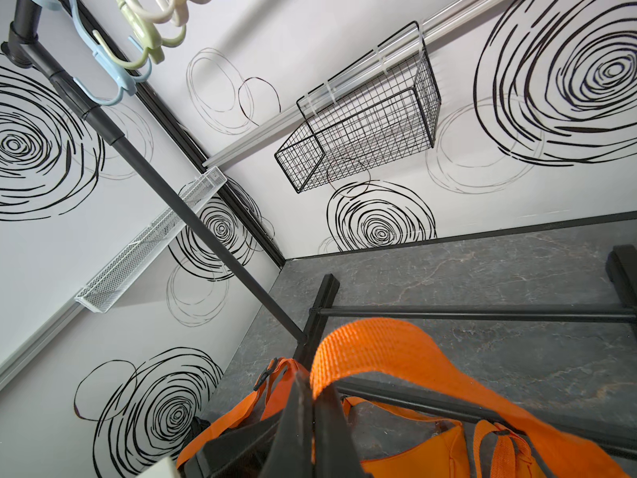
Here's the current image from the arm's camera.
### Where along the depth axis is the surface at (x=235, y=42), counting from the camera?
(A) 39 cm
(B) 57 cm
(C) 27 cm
(B) 57 cm

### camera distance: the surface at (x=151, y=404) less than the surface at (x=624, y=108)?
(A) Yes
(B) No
(B) No

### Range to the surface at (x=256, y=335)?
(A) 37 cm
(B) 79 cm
(B) 79 cm

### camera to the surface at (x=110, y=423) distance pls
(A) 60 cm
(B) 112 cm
(A) 60 cm

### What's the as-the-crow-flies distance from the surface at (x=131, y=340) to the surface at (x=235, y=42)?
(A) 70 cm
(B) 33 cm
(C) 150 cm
(A) 70 cm

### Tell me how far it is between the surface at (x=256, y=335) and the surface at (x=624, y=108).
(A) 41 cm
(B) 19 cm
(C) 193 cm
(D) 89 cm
(D) 89 cm

